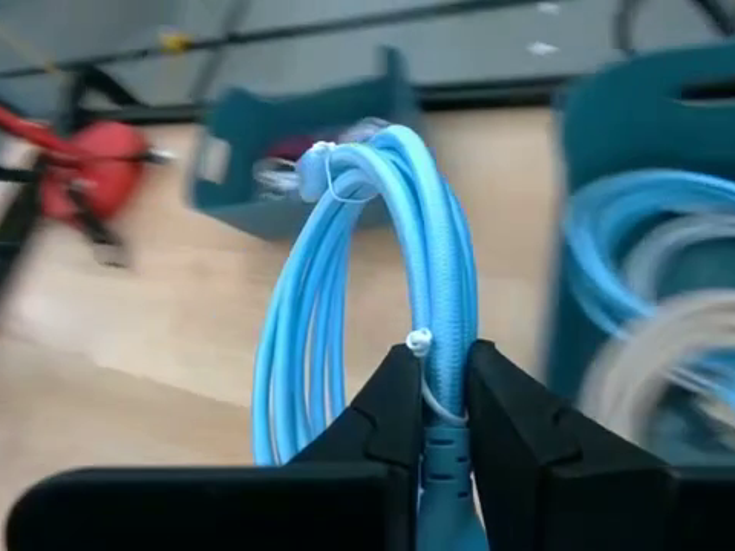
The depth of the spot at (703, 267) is 12 in.
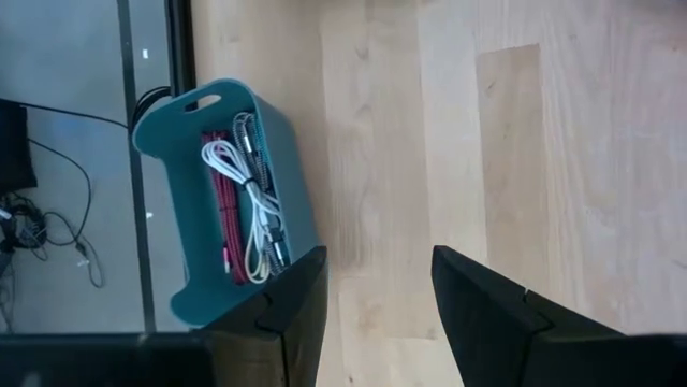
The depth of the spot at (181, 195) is 14 in.
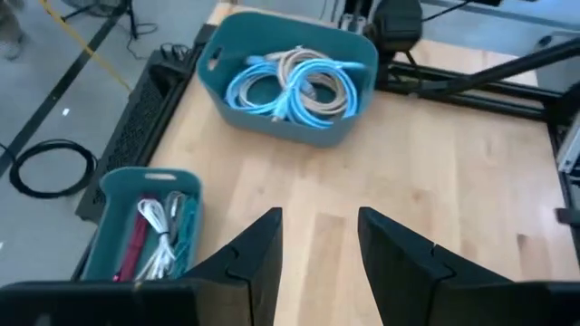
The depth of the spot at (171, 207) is 18 in.
